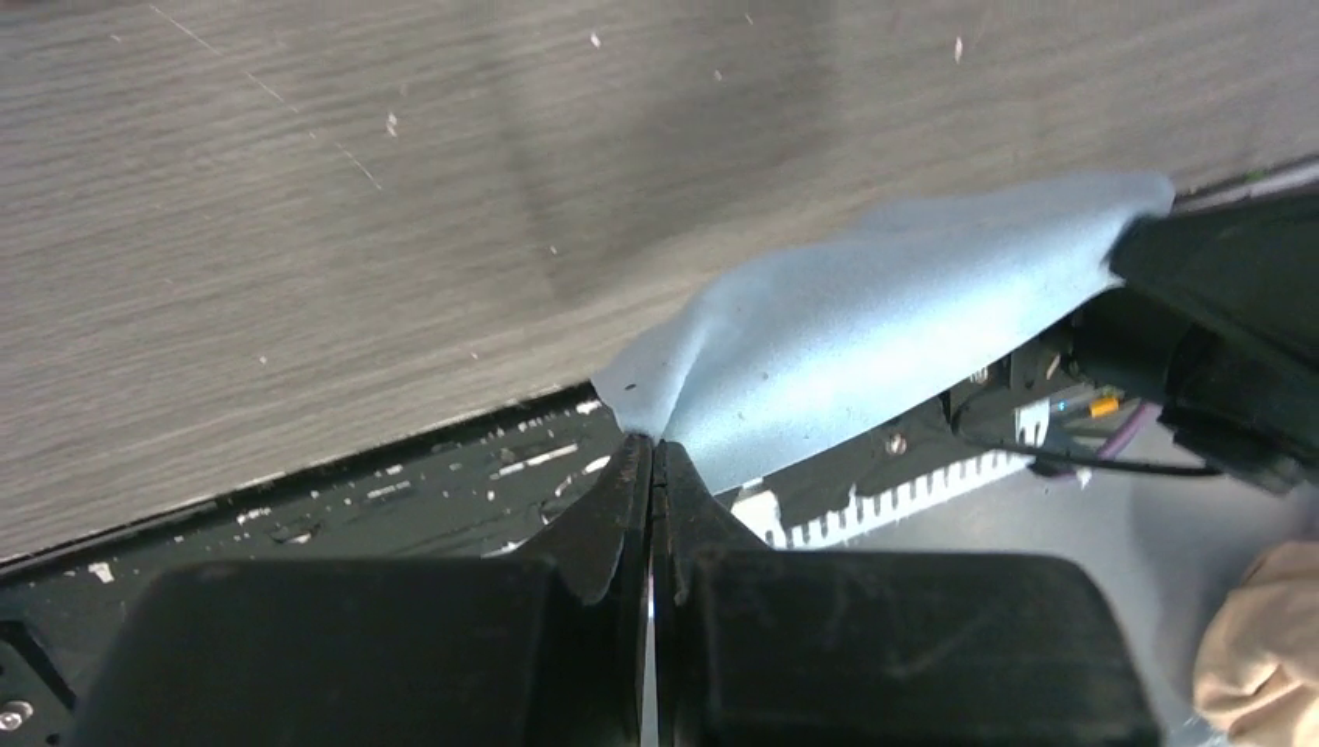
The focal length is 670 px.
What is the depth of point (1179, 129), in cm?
33.9
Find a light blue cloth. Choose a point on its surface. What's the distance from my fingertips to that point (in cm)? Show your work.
Where the fingertips would meet: at (648, 458), depth ≈ 14.9 cm
Light blue cloth: at (831, 333), depth ≈ 14.5 cm
Ahead = object depth - fingertip depth = 14.5 - 14.9 = -0.4 cm
Right of the fingertips ≈ 4.0 cm
Down from the fingertips ≈ -2.7 cm
Straight-line distance = sqrt(ahead^2 + right^2 + down^2) = sqrt((-0.4)^2 + 4.0^2 + (-2.7)^2) = 4.8 cm
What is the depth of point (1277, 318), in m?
0.128
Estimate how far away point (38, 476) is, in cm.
24.0
